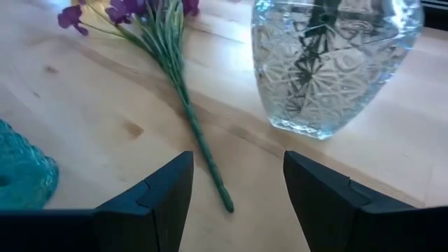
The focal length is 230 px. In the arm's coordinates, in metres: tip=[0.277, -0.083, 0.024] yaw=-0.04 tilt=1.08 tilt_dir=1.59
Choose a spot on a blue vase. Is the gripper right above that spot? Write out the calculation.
Blue vase: at (22, 176)
Spot straight below the gripper: (246, 195)
Offset right in the picture ≈ -0.137 m
Offset up in the picture ≈ 0.009 m
Picture right, in the arm's axes = (cos(yaw), sin(yaw)) = (cos(-0.04), sin(-0.04)) = (0.999, -0.040)
Picture up, in the arm's axes = (-sin(yaw), cos(yaw)) = (0.040, 0.999)
Move = offset right · picture right + offset up · picture up = -0.137 · (0.999, -0.040) + 0.009 · (0.040, 0.999) = (-0.137, 0.014) m
New position = tip + move = (0.277, -0.083) + (-0.137, 0.014) = (0.140, -0.069) m
Length of the move = √((-0.137)² + 0.014²) = 0.138 m
Lined up (within 0.02 m)? 0.138 ≥ 0.02, so no
